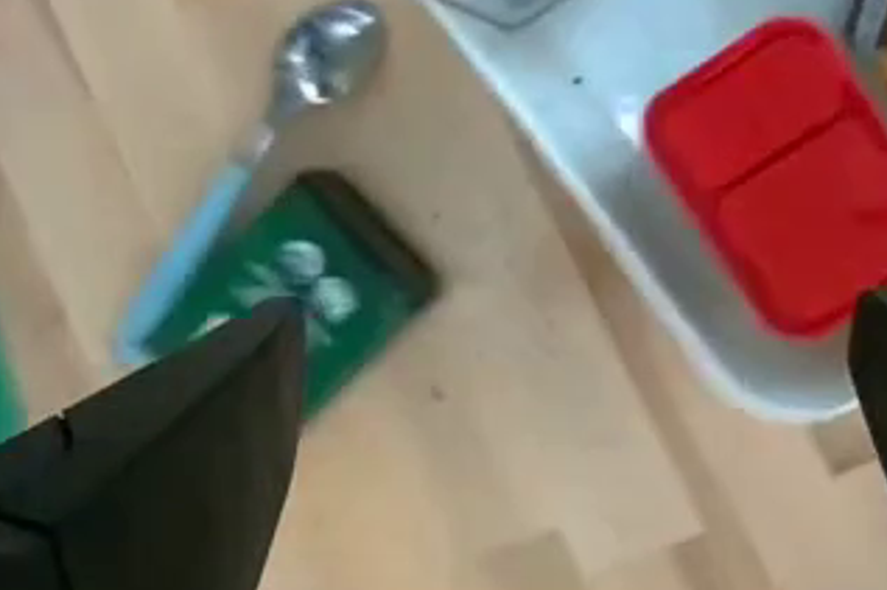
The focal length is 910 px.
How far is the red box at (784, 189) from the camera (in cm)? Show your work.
Actual size: about 4.6 cm
Edge pixels: (705, 242), (885, 122)
Size in pixels = sqrt((885 - 705)^2 + (242 - 122)^2) = 216 px
Distance = focal length * actual size / size in pixels = 910 * 4.6 / 216 = 19.4 cm
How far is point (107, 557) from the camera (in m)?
0.065
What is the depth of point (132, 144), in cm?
32.3
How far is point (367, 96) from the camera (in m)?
0.307
